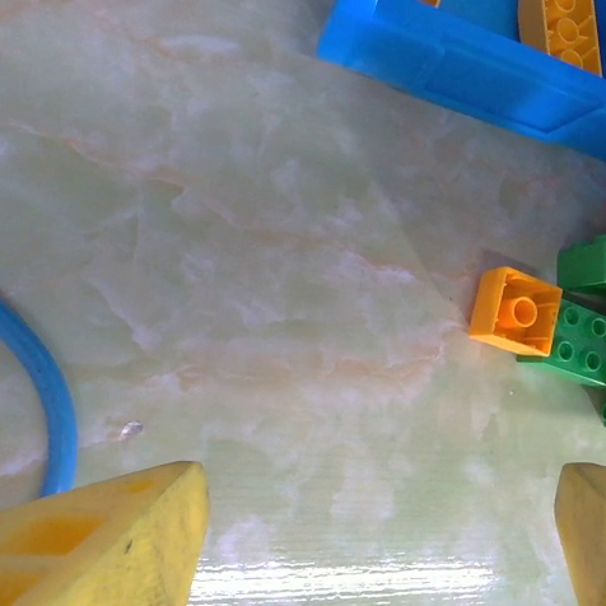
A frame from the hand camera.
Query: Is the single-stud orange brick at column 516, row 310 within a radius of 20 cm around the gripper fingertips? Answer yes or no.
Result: yes
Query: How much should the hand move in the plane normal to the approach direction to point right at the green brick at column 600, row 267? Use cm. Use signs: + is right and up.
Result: [9.9, -2.6]
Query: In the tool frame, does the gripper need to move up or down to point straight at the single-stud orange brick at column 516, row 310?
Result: down
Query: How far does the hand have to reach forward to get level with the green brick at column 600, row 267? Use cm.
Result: 13.9
